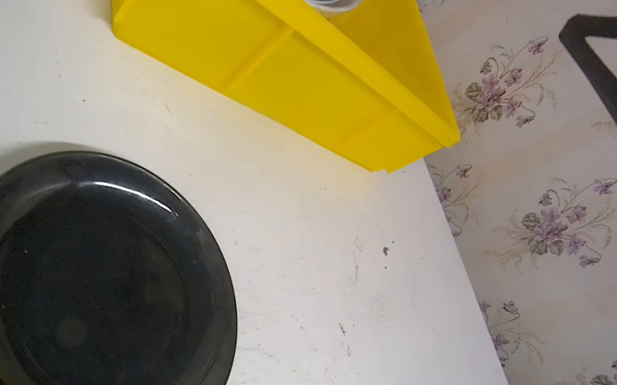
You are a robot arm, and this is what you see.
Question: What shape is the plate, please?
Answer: The plate is round.

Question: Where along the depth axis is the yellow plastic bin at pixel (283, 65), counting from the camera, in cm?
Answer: 34.9 cm

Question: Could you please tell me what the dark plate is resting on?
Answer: A white surface

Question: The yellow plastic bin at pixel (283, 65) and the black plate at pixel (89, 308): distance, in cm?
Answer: 22.6 cm

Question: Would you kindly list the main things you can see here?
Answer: Black plate, yellow plastic bin, white tabletop, floral-patterned surface

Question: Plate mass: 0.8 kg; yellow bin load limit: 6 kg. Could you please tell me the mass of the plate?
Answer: 0.8 kg

